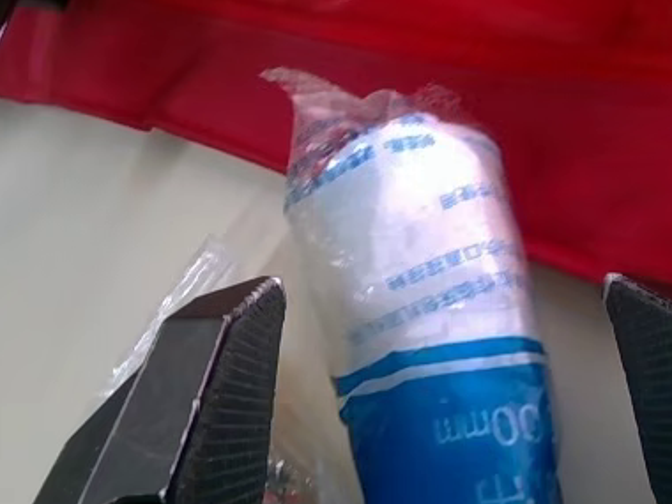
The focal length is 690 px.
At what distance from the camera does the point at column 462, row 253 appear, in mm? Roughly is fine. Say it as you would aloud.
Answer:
Ninety-eight millimetres
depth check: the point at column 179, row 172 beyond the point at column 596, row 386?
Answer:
Yes
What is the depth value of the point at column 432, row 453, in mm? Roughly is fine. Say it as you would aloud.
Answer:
Ninety millimetres
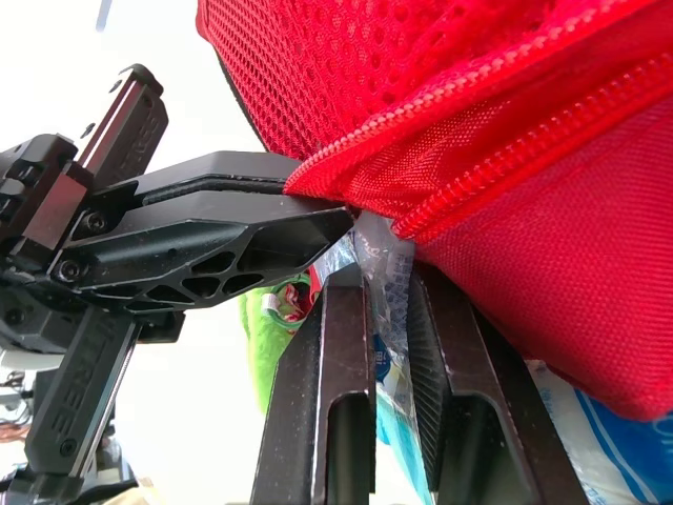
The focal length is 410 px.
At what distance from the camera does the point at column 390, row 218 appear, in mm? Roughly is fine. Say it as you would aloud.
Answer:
Seventy-six millimetres
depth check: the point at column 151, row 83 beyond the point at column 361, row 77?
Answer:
Yes
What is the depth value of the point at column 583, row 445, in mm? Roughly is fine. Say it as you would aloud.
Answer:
Seventy-three millimetres
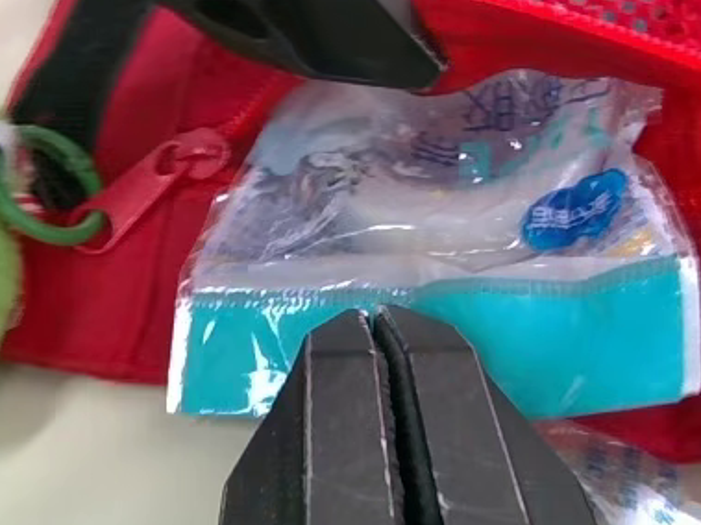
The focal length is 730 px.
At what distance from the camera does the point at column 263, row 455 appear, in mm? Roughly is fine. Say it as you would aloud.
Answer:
Sixty-five millimetres
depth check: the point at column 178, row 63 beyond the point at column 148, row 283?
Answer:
Yes
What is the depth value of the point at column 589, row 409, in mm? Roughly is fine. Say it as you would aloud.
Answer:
Ninety millimetres
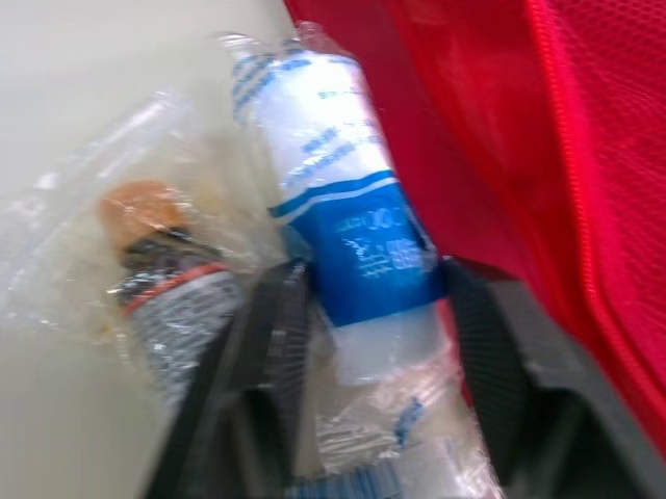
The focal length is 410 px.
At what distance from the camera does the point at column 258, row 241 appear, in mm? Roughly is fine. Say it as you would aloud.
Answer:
One hundred seventeen millimetres
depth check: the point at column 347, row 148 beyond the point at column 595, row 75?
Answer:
No
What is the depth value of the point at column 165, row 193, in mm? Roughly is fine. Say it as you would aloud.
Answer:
One hundred twelve millimetres
